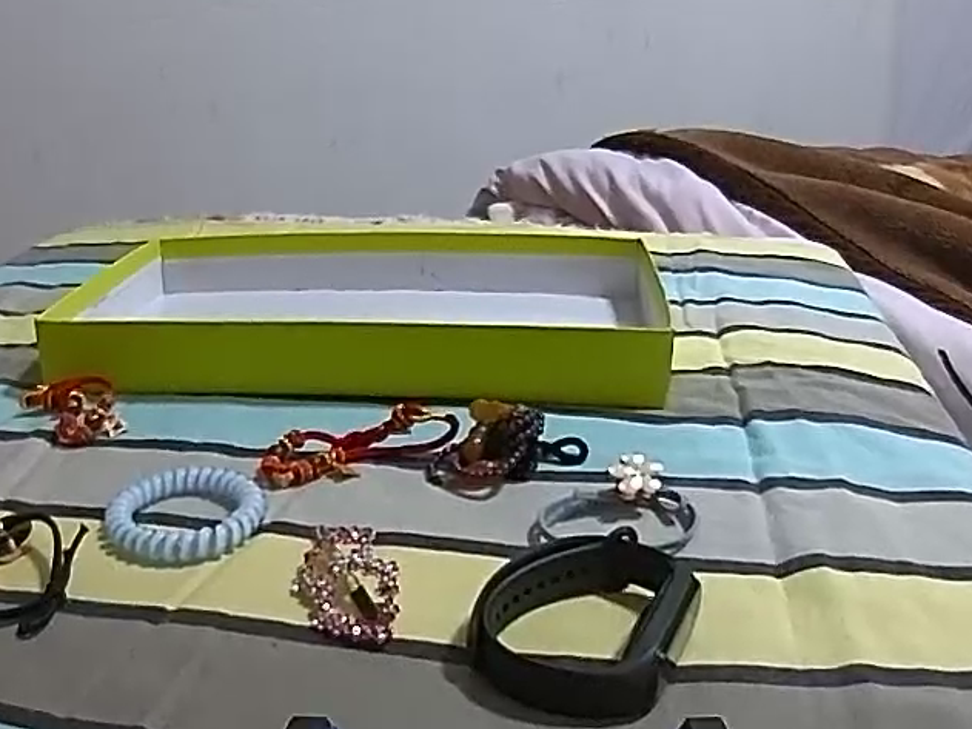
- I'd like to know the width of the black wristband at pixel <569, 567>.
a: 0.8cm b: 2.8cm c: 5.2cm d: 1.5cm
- c
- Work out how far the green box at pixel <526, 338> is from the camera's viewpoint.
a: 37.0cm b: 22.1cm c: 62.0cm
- a
